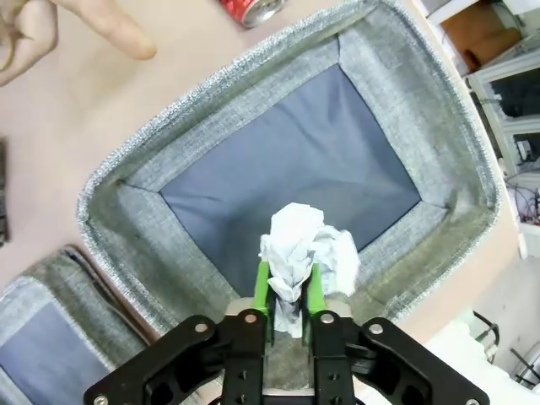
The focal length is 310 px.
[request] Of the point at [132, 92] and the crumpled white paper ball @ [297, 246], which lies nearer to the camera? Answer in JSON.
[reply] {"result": "crumpled white paper ball @ [297, 246]"}
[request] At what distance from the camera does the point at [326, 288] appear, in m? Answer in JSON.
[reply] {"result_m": 0.15}
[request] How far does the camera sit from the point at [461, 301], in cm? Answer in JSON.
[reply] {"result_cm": 33}
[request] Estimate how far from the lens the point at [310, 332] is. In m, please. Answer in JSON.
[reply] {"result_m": 0.11}
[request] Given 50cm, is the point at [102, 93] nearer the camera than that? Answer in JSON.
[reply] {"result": true}
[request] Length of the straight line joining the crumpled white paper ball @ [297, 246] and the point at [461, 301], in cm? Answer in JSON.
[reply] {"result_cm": 32}
